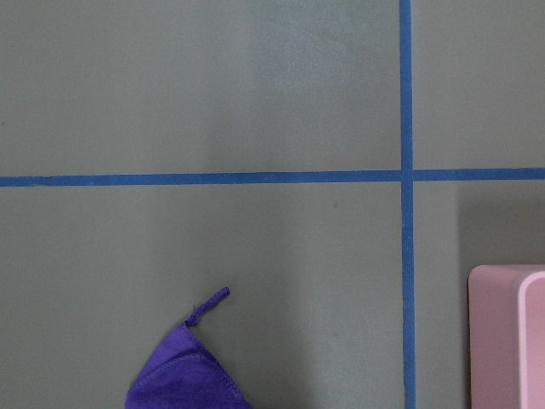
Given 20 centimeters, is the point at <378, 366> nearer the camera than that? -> no
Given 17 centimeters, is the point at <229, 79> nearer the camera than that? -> no
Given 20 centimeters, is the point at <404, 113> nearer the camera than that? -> no
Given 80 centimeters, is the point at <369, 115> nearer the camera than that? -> yes
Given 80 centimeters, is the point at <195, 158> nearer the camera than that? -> yes
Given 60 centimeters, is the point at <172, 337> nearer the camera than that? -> yes
